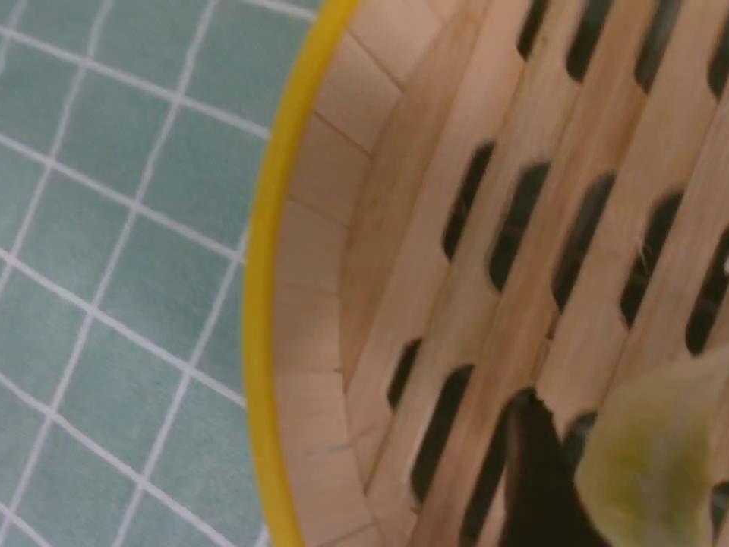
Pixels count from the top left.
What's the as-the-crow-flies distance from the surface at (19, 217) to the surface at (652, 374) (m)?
~0.229 m
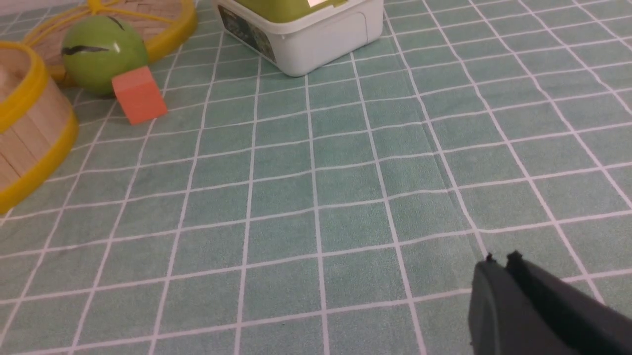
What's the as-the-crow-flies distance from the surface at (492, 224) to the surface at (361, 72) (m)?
~0.214 m
